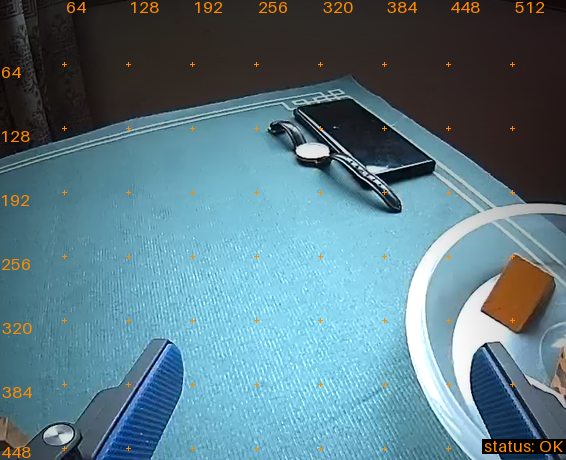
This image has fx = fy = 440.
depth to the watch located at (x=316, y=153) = 39.5 cm
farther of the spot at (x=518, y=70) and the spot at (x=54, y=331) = the spot at (x=518, y=70)
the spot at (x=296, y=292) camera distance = 27.2 cm
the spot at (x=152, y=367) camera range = 10.0 cm
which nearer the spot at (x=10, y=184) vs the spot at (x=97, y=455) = the spot at (x=97, y=455)
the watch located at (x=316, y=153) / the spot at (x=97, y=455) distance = 35.0 cm
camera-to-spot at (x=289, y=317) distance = 25.7 cm
